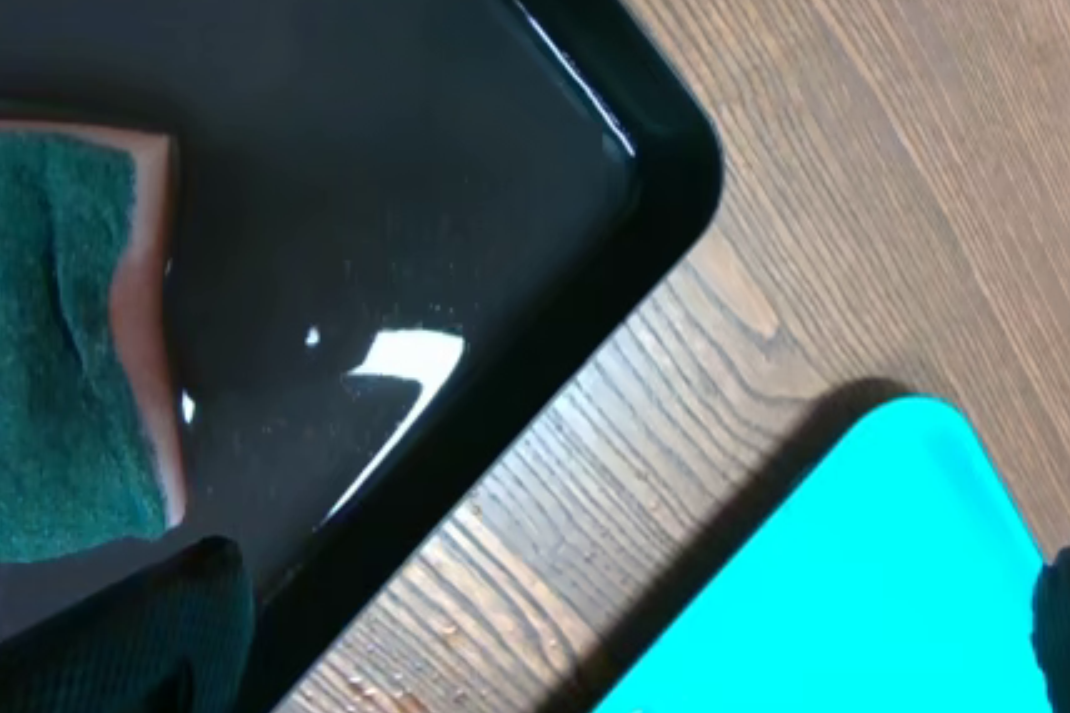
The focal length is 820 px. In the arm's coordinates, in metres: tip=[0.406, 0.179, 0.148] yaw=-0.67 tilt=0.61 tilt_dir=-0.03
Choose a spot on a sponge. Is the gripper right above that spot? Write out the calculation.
Sponge: at (23, 206)
Where the gripper would land: (376, 364)
Error right in the picture ≈ -0.073 m
Error up in the picture ≈ 0.043 m
Picture right, in the arm's axes = (cos(yaw), sin(yaw)) = (cos(-0.67), sin(-0.67)) = (0.784, -0.621)
Picture up, in the arm's axes = (-sin(yaw), cos(yaw)) = (0.621, 0.784)
Move = error right × picture right + error up × picture up = -0.073 × (0.784, -0.621) + 0.043 × (0.621, 0.784) = (-0.031, 0.079) m
Goal = tip + move = (0.406, 0.179) + (-0.031, 0.079) = (0.375, 0.258) m
Length of the move = √((-0.031)² + 0.079²) = 0.085 m
Lined up (within 0.02 m)? 0.085 ≥ 0.02, so no
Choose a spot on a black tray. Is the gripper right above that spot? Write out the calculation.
Black tray: at (328, 6)
Where the gripper would land: (376, 364)
Error right in the picture ≈ -0.010 m
Error up in the picture ≈ 0.094 m
Picture right, in the arm's axes = (cos(yaw), sin(yaw)) = (cos(-0.67), sin(-0.67)) = (0.784, -0.621)
Picture up, in the arm's axes = (-sin(yaw), cos(yaw)) = (0.621, 0.784)
Move = error right × picture right + error up × picture up = -0.010 × (0.784, -0.621) + 0.094 × (0.621, 0.784) = (0.051, 0.080) m
Goal = tip + move = (0.406, 0.179) + (0.051, 0.080) = (0.457, 0.259) m
Length of the move = √(0.051² + 0.080²) = 0.095 m
Lined up (within 0.02 m)? 0.095 ≥ 0.02, so no
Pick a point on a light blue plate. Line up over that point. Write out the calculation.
Light blue plate: at (851, 639)
Where the gripper would land: (376, 364)
Error right in the picture ≈ 0.187 m
Error up in the picture ≈ -0.133 m
Picture right, in the arm's axes = (cos(yaw), sin(yaw)) = (cos(-0.67), sin(-0.67)) = (0.784, -0.621)
Picture up, in the arm's axes = (-sin(yaw), cos(yaw)) = (0.621, 0.784)
Move = error right × picture right + error up × picture up = 0.187 × (0.784, -0.621) + (-0.133) × (0.621, 0.784) = (0.064, -0.220) m
Goal = tip + move = (0.406, 0.179) + (0.064, -0.220) = (0.470, -0.041) m
Length of the move = √(0.064² + (-0.220)²) = 0.229 m
Lined up to begin with (within 0.02 m)? 0.229 ≥ 0.02, so no
